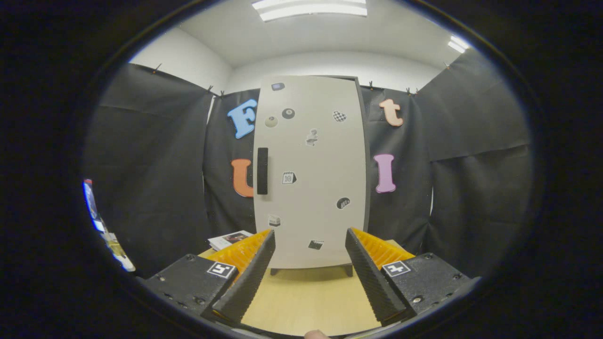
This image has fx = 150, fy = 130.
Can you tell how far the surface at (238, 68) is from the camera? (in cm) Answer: 164.5 centimetres
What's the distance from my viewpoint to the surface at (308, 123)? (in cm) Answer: 39.8 centimetres
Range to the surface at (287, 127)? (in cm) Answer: 39.3 centimetres
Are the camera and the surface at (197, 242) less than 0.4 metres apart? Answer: No
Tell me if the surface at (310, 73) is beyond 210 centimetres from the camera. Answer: No
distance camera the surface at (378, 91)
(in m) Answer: 0.989 metres
